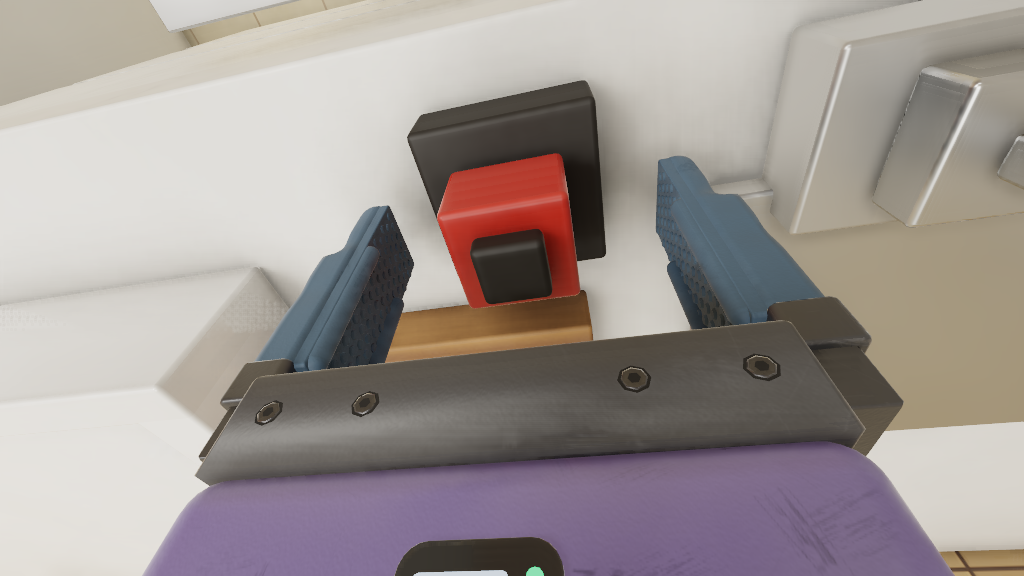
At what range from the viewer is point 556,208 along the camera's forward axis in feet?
0.348

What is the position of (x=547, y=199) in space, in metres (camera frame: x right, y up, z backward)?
(0.009, 0.023, -0.105)

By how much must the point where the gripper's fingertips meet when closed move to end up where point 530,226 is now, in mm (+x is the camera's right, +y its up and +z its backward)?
(1, -10, 41)

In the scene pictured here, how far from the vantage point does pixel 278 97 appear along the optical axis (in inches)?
5.62

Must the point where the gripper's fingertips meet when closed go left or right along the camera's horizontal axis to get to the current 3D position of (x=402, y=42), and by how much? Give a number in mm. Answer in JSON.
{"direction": "left", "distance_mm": 40}

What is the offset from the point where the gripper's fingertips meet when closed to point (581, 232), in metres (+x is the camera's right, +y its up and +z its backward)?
(0.021, -0.006, 0.002)

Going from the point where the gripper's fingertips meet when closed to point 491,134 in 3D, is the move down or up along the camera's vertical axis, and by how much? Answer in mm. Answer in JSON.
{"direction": "up", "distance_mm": 21}

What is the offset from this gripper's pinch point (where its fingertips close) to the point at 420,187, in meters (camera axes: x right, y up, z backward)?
(-0.041, 0.014, -0.012)

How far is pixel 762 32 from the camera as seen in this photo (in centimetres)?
12.6

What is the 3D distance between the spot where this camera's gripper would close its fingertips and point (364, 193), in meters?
0.067

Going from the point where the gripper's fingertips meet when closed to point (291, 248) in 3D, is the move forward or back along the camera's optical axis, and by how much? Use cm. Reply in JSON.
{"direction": "forward", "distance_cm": 3.4}

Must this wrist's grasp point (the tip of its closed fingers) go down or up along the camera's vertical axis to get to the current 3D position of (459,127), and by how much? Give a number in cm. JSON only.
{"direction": "up", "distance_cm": 2.3}

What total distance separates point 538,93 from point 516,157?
0.023 m

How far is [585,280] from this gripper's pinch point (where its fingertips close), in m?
0.056

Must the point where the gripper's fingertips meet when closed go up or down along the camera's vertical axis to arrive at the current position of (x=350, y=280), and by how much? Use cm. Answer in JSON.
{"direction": "down", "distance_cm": 2.4}

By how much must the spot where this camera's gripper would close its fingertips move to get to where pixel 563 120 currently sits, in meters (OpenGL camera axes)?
(0.011, 0.024, 0.027)

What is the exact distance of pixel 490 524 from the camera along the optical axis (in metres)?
0.048

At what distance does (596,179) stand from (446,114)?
55 millimetres

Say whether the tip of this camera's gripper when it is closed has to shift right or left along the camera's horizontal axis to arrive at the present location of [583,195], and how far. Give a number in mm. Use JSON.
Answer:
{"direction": "right", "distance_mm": 20}
